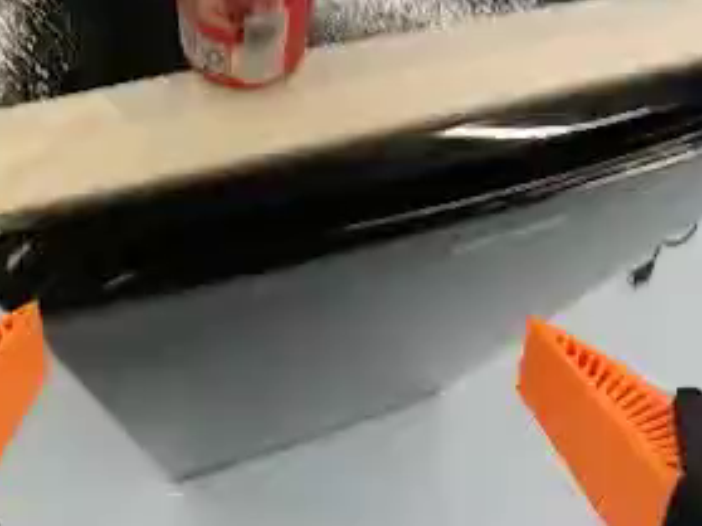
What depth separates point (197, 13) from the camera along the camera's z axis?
0.769 feet

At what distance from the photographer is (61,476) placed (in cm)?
88.8

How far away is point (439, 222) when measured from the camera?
282mm

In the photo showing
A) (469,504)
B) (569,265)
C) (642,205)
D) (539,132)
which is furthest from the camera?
(469,504)

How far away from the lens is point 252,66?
0.255 metres

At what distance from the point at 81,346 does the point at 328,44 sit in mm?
186

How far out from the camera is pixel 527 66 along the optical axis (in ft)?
0.978

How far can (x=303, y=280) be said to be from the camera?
0.933 ft

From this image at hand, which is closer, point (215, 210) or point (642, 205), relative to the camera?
point (215, 210)

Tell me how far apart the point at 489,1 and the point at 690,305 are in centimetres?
111.5

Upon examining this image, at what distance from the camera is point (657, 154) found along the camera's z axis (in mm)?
319

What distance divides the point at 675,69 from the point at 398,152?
0.520 feet

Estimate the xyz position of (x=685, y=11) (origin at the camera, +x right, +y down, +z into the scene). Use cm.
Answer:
(18.1, -13.7, 33.4)

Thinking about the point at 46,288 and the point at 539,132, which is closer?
the point at 46,288

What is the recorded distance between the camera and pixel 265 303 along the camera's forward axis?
0.294 m

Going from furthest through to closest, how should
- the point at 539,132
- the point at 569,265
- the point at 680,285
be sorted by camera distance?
the point at 680,285, the point at 569,265, the point at 539,132

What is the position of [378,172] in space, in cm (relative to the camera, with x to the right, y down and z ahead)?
(1.2, -4.0, 26.8)

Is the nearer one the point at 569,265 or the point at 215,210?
the point at 215,210

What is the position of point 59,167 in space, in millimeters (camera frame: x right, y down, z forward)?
(-122, -39, 239)

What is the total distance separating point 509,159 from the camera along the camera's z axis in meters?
0.288

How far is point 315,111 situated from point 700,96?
0.655 feet

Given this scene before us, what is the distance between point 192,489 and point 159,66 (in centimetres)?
79.0

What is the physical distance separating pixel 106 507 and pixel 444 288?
0.731 meters
